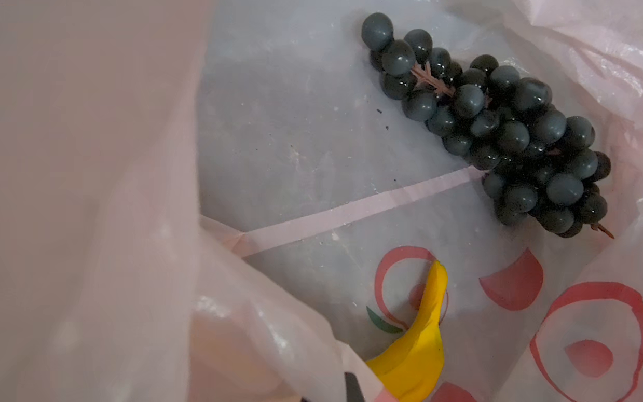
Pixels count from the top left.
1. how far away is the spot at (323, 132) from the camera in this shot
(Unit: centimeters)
19.2 centimetres
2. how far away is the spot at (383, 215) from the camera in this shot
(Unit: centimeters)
19.5 centimetres
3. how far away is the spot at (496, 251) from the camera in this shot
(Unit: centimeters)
22.5 centimetres
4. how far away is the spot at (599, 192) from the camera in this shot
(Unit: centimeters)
20.8 centimetres
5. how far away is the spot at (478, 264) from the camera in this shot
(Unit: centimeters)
21.7 centimetres
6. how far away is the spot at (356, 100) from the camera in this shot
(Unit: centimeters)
20.7 centimetres
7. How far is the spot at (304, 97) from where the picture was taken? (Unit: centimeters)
19.3 centimetres
